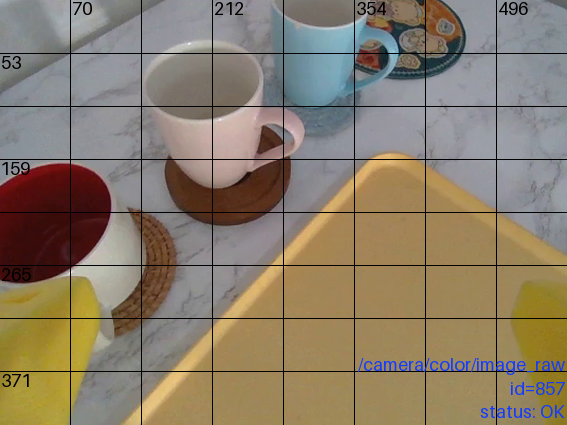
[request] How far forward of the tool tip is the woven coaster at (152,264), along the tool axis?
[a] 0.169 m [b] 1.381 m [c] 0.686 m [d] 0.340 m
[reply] [a] 0.169 m
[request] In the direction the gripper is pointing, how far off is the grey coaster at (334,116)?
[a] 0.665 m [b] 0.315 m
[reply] [b] 0.315 m
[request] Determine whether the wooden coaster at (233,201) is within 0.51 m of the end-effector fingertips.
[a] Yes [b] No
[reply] [a] Yes
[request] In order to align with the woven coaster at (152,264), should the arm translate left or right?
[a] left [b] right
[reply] [a] left
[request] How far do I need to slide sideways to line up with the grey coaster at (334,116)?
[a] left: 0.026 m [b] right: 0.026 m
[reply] [b] right: 0.026 m
